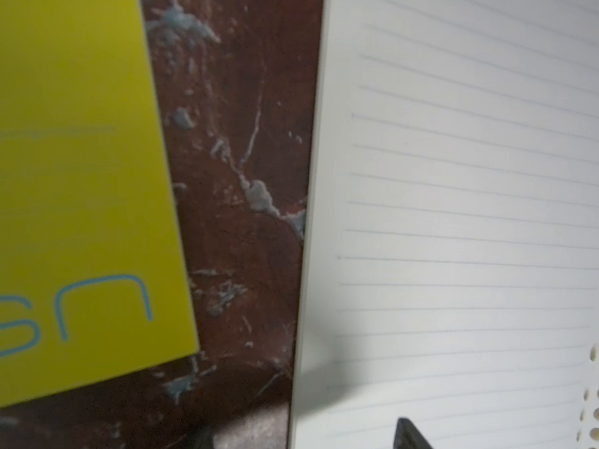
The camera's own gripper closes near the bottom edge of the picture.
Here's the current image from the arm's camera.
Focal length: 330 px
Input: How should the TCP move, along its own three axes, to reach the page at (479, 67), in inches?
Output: 2.4 in to the right, 3.5 in up and 2.4 in forward
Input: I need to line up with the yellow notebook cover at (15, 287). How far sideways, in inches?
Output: 2.7 in to the left
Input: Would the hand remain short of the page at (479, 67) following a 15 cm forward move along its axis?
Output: no
